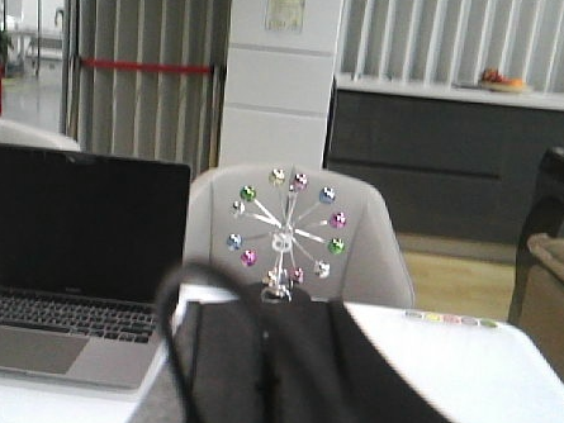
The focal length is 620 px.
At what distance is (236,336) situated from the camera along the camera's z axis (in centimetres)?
10.9

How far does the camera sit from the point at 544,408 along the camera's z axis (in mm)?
770

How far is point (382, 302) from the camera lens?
1.055 metres

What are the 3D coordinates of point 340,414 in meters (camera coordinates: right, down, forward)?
(0.008, 0.028, 0.088)

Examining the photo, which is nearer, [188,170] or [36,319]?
[36,319]

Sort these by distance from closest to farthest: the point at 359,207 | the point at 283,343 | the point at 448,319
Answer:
the point at 283,343, the point at 448,319, the point at 359,207

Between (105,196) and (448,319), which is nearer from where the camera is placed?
(105,196)

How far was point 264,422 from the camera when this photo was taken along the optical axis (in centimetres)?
8.8

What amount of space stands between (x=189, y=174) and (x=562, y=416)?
54.9 cm

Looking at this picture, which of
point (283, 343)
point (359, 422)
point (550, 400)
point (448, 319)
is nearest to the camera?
point (359, 422)

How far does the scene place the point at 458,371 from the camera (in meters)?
0.824

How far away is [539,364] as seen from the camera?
34.29 inches

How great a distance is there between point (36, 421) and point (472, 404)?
0.485 meters

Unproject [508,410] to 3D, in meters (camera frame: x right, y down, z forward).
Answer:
(0.262, 0.230, 0.756)

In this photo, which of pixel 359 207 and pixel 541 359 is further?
pixel 359 207

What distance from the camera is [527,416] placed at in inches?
29.47

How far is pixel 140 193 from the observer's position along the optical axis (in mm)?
875

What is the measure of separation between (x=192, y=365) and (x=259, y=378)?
0.035 ft

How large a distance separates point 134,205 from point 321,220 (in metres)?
0.374

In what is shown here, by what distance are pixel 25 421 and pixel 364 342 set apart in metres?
0.625

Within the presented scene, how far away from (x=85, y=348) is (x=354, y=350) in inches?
28.19

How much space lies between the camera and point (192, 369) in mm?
98

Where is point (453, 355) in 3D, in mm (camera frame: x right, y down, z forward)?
(229, 192, 866)
